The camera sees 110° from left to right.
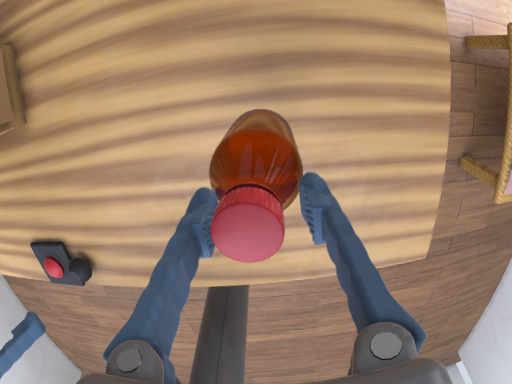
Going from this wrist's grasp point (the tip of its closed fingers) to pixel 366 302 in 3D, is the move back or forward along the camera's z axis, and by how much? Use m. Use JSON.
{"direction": "back", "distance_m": 0.099}

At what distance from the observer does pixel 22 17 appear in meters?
0.257

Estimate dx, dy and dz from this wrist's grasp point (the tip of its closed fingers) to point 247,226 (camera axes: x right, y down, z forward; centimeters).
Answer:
(-0.6, 0.8, -6.0)

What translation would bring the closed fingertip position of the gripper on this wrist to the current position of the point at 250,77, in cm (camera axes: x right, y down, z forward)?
(-0.9, -15.4, 14.4)

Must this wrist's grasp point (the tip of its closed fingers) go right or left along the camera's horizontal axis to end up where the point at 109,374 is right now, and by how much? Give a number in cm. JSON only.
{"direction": "left", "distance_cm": 4.7}

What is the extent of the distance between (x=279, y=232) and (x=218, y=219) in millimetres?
28

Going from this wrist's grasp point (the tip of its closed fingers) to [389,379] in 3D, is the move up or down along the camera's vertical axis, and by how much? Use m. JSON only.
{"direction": "down", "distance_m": 0.033}

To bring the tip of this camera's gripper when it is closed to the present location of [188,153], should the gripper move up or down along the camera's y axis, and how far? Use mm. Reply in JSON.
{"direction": "up", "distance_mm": 62}

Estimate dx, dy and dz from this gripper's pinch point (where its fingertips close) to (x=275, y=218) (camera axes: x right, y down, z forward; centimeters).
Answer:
(0.6, 0.4, -6.2)

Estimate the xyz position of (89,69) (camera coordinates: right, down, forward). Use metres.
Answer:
(-0.245, -0.180, 0.310)

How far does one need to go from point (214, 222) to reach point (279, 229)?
29 millimetres

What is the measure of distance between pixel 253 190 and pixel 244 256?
0.104 feet

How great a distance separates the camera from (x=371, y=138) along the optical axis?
35.0 centimetres

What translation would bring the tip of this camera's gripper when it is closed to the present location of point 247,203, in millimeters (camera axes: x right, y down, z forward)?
(-6, -2, -65)

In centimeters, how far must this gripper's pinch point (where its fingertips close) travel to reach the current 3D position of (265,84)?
20.8

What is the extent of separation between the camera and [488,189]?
121.5 cm

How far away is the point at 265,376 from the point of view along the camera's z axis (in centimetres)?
204.9

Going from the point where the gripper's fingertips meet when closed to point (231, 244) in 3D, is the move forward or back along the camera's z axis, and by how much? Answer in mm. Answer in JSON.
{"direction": "back", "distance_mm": 55}

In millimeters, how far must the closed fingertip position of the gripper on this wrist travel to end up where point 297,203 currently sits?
228

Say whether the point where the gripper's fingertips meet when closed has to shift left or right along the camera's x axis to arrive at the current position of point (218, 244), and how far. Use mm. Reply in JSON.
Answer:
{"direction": "left", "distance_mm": 20}
